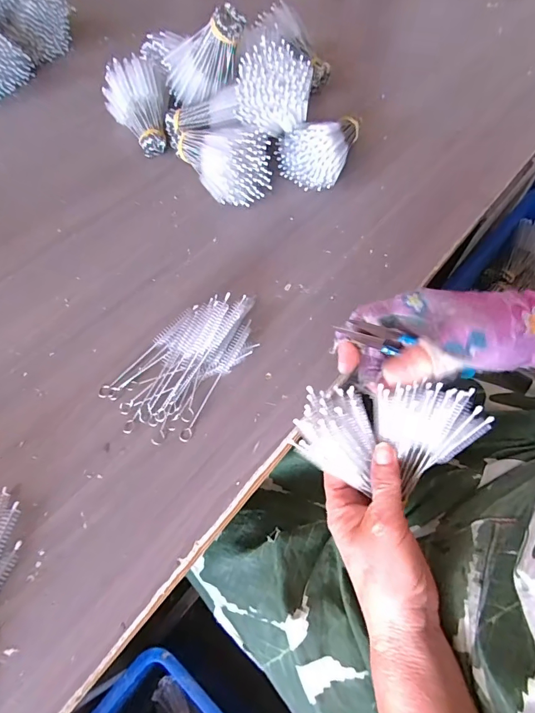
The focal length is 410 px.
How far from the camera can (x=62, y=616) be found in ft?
0.886

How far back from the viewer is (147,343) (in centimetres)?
37.4

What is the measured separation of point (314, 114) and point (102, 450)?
54.0 centimetres

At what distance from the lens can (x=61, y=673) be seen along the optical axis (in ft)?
0.838

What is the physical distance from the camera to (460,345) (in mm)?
246

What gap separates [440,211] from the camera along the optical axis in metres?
0.473

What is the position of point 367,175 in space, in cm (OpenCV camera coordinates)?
(11.9, -21.7, 49.1)

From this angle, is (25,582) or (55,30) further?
(55,30)

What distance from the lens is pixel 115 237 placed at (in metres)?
0.441

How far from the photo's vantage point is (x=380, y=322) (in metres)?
0.293

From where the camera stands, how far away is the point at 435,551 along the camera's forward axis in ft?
1.073

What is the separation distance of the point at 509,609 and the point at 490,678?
3.9 centimetres

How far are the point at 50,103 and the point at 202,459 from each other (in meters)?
0.571

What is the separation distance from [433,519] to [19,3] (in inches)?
31.56

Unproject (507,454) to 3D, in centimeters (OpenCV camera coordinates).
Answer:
(22.5, 9.2, 38.9)

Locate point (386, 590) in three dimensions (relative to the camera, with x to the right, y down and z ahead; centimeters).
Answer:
(7.5, 14.8, 26.2)

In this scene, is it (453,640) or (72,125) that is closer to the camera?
(453,640)

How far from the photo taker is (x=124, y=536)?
0.294 meters

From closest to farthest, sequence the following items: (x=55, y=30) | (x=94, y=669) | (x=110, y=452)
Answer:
(x=94, y=669) → (x=110, y=452) → (x=55, y=30)

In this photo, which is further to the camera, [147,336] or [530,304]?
[147,336]

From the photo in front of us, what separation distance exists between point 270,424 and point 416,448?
0.113 metres

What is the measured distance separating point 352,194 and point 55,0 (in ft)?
1.710

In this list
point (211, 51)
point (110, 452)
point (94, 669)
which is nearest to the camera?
point (94, 669)
